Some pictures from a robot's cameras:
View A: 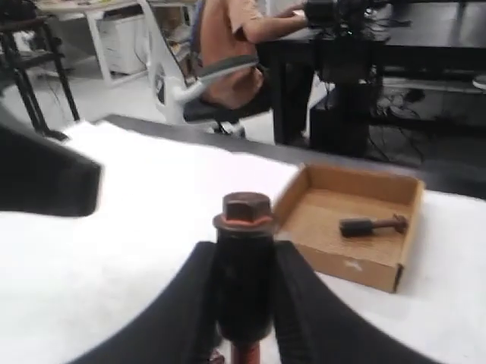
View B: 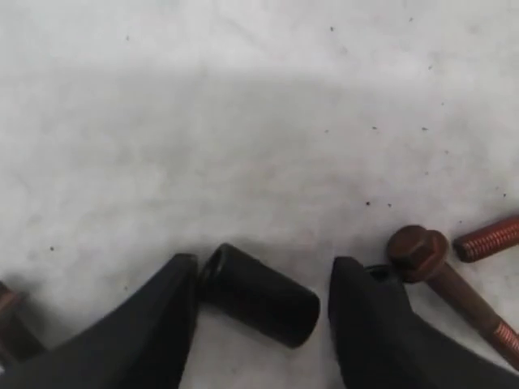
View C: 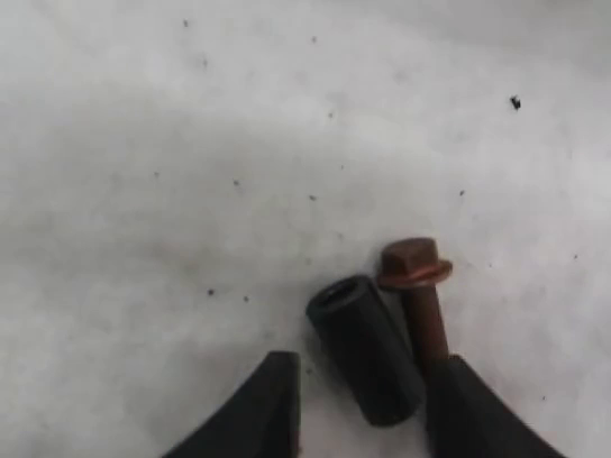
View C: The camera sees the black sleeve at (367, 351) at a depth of 13.0 centimeters.
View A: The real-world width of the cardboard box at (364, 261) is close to 15.5 centimeters.
